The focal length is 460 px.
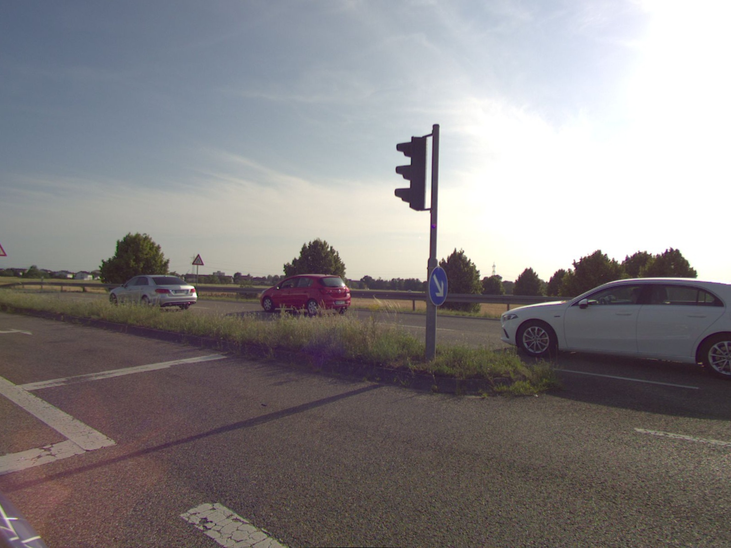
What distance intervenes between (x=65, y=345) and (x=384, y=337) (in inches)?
275

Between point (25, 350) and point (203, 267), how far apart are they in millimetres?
21689

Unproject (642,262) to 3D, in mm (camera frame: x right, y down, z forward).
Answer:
(40139, -1639, 67150)

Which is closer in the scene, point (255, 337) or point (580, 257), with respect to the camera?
point (255, 337)

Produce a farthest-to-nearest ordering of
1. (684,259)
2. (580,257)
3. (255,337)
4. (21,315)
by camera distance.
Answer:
(684,259) → (580,257) → (21,315) → (255,337)

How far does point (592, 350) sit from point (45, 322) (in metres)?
15.5

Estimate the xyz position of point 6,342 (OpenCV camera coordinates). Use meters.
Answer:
(-8.05, 1.49, 10.06)

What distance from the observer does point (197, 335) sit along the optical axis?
10.0 meters

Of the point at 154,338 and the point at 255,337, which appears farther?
the point at 154,338

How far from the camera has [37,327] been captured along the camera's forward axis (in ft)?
41.9

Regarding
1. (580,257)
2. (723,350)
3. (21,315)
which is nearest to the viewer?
(723,350)

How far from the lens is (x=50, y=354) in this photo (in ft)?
28.1

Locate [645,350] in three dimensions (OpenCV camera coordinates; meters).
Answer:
(4.38, 1.16, 7.25)

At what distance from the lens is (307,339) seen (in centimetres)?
828

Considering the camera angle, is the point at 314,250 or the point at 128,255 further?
the point at 128,255

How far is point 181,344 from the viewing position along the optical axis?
965 cm

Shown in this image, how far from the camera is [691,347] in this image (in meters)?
6.85

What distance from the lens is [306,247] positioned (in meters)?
37.2

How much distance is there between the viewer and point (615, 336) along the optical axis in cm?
764

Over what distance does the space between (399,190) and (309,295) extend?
9688mm

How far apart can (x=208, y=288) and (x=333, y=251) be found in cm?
1961

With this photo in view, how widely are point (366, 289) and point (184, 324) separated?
7.04m

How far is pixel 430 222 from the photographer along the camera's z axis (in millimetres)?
7026
